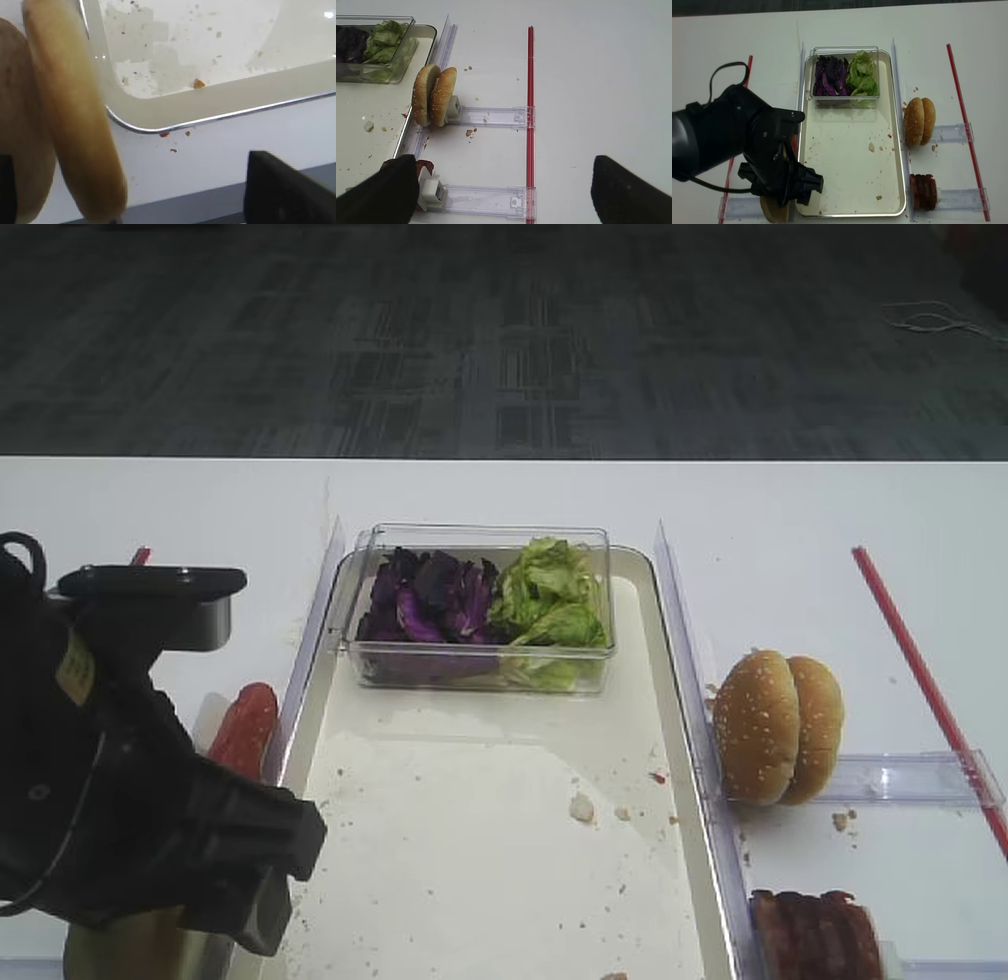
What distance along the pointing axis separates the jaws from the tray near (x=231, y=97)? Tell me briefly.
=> The tray near (x=231, y=97): 9.2 cm.
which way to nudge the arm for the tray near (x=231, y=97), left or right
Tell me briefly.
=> For the tray near (x=231, y=97), it's right.
